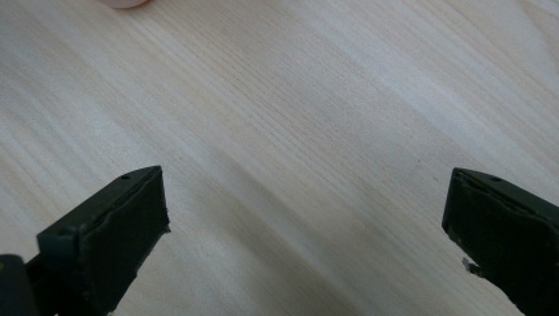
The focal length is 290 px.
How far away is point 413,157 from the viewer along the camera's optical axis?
123 millimetres

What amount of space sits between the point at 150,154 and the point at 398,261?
11.7cm

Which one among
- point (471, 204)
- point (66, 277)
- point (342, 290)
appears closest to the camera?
point (66, 277)

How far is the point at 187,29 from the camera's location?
0.438ft

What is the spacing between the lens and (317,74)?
12.8 cm

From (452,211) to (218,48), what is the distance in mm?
114

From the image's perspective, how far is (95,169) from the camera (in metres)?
0.13

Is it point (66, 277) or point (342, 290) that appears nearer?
point (66, 277)

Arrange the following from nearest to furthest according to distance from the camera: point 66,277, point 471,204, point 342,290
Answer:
1. point 66,277
2. point 471,204
3. point 342,290

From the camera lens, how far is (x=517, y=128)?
12.2 cm

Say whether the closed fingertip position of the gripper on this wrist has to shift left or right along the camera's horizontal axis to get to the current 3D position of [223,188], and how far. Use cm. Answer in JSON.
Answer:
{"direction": "left", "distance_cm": 3.3}

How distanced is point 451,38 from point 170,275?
16.2 cm

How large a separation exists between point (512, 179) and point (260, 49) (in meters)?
0.12

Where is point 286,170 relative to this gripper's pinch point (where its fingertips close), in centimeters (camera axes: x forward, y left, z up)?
(1.2, 0.6, 0.1)

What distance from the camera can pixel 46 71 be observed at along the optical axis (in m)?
0.14

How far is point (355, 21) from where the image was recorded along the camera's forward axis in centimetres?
13.0

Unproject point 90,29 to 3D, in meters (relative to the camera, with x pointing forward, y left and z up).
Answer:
(0.136, 0.090, 0.061)

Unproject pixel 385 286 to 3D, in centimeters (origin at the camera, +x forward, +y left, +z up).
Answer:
(11.8, -4.4, -5.4)

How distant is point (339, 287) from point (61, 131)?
0.14 metres

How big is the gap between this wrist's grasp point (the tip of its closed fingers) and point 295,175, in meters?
0.01

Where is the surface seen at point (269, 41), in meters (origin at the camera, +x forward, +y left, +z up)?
(0.131, 0.004, 0.053)

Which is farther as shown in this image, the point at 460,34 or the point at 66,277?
the point at 460,34

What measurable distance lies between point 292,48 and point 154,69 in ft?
0.21

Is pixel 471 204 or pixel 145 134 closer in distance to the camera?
pixel 471 204

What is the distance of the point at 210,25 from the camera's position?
0.13 meters

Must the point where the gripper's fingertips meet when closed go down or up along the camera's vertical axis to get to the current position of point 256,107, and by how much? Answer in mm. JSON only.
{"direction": "up", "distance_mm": 29}

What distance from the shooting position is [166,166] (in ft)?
0.42
